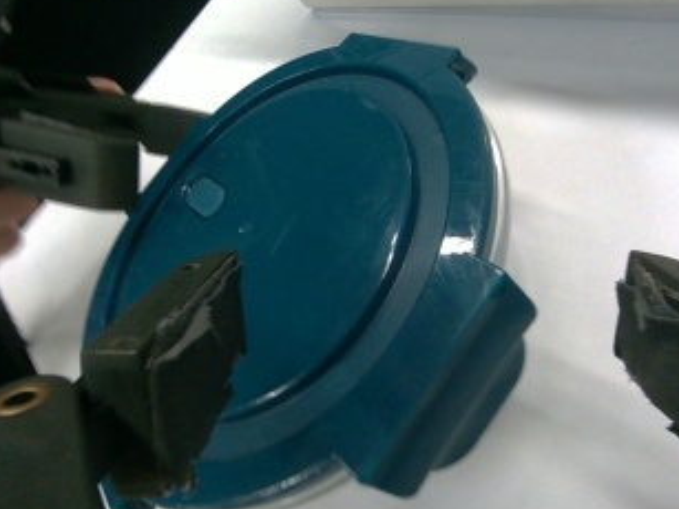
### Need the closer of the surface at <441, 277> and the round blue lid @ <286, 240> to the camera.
The surface at <441, 277>

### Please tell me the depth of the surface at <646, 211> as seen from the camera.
15.2 cm

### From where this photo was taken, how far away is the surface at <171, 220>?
17.6 cm

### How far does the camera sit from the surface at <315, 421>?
10.7 cm

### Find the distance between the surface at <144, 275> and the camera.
17.1 cm

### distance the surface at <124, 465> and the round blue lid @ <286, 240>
7.3 cm

